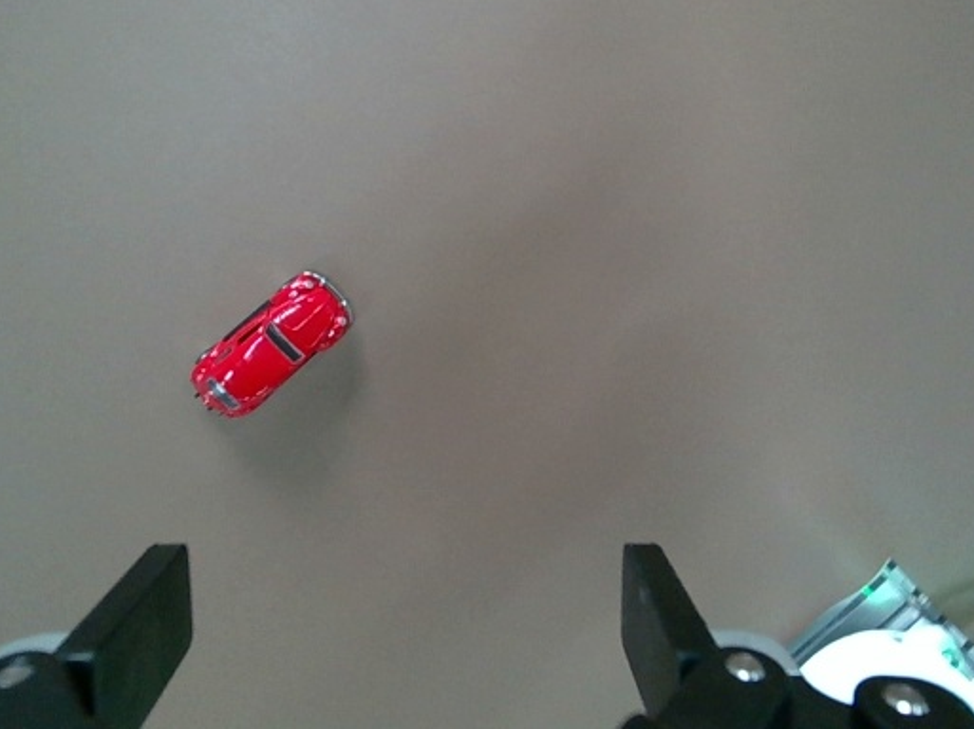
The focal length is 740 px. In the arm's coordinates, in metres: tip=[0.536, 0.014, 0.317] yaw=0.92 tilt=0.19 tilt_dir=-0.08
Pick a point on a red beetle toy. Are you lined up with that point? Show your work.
Red beetle toy: at (272, 344)
Spot straight below the gripper: (385, 257)
Offset right in the picture ≈ -0.069 m
Offset up in the picture ≈ -0.043 m
Picture right, in the arm's axes = (cos(yaw), sin(yaw)) = (cos(0.92), sin(0.92)) = (0.606, 0.796)
Picture up, in the arm's axes = (-sin(yaw), cos(yaw)) = (-0.796, 0.606)
Move = offset right · picture right + offset up · picture up = -0.069 · (0.606, 0.796) + (-0.043) · (-0.796, 0.606) = (-0.008, -0.081) m
Target = tip + move = (0.536, 0.014) + (-0.008, -0.081) = (0.528, -0.067) m
Distance to move = √((-0.008)² + (-0.081)²) = 0.081 m
Lined up (within 0.02 m)? 0.081 ≥ 0.02, so no
